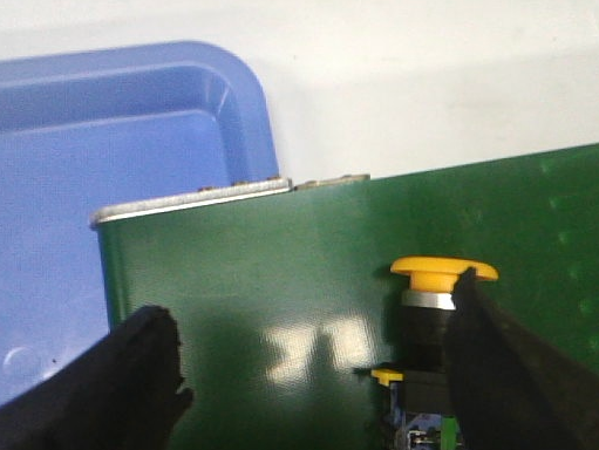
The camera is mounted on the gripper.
(1) What is the depth value of pixel 492,26?
A) 33.9 centimetres B) 15.6 centimetres C) 73.7 centimetres D) 7.2 centimetres
Solution: A
(2) How far does the camera sit from pixel 327,238?
A) 9.2 centimetres B) 23.1 centimetres C) 14.5 centimetres
Solution: B
(3) camera to pixel 348,209 distance pls
A) 4.9 centimetres B) 51.4 centimetres C) 23.4 centimetres D) 10.7 centimetres
Solution: C
